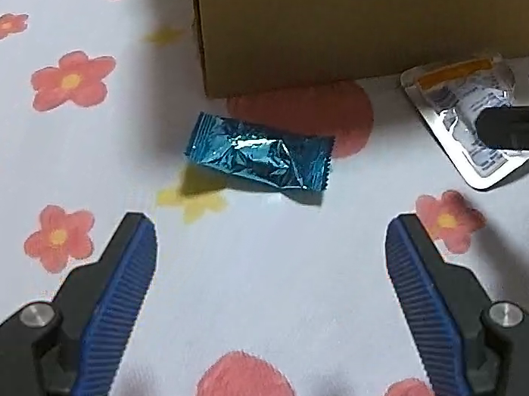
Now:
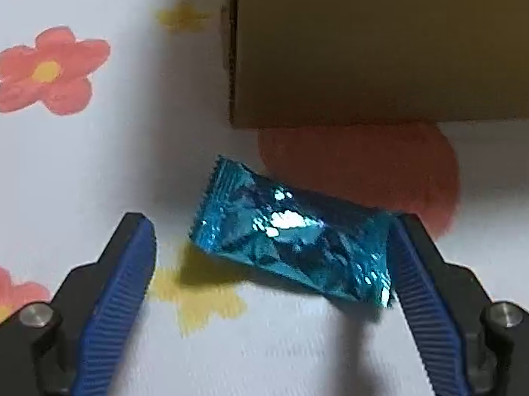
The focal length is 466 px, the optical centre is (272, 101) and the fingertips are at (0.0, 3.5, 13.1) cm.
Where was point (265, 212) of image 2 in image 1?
[234, 139]
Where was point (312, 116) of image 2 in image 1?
[262, 82]
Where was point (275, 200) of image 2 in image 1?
[240, 132]
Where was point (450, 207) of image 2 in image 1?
[366, 133]
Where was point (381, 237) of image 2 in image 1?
[317, 152]
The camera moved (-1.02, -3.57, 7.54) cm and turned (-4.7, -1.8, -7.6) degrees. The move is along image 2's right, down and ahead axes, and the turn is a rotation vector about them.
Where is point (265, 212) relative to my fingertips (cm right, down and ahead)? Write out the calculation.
In image 1: (234, 139)
Lens distortion: small
Without the rotation = (234, 139) rotated by (4.7, 1.8, 7.6) degrees = (247, 96)
Shift in y = 96 − 212 = -116 px
Pixels from centre = 96 − 101 = -5 px
Depth = (focal length × move down − pixels from centre × move ahead) ÷ shift = (466 × (-3.57) − (-5) × 7.54) ÷ (-116) = (-1663.62 − (-37.7)) ÷ (-116) = -1625.92 ÷ (-116) = 14.0 cm
Right of the camera = (x − centre x) × depth ÷ focal length = (265 − 272) × 14.0 ÷ 466 = -0.2 cm
Down from the camera = (y − centre y) × depth ÷ focal length = (212 − 101) × 14.0 ÷ 466 = 3.3 cm
Offset = (right, down, depth) − fingertips = (-0.2, 3.3, 14.0) − (0.0, 3.5, 13.1) = (-0.2, -0.2, 0.9) cm
Between the fingers? maybe
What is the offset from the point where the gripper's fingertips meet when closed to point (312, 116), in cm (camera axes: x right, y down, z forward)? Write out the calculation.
In image 1: (262, 82)
Lens distortion: small
Without the rotation = (262, 82) rotated by (4.7, 1.8, 7.6) degrees = (282, 43)
Shift in y = 43 − 116 = -73 px
Pixels from centre = 43 − 101 = -58 px
Depth = (focal length × move down − pixels from centre × move ahead) ÷ shift = (466 × (-3.57) − (-58) × 7.54) ÷ (-73) = (-1663.62 − (-437.32)) ÷ (-73) = -1226.3 ÷ (-73) = 16.8 cm
Right of the camera = (x − centre x) × depth ÷ focal length = (312 − 272) × 16.8 ÷ 466 = 1.4 cm
Down from the camera = (y − centre y) × depth ÷ focal length = (116 − 101) × 16.8 ÷ 466 = 0.5 cm
Offset = (right, down, depth) − fingertips = (1.4, 0.5, 16.8) − (0.0, 3.5, 13.1) = (1.4, -3.0, 3.7) cm
Between the fingers? no
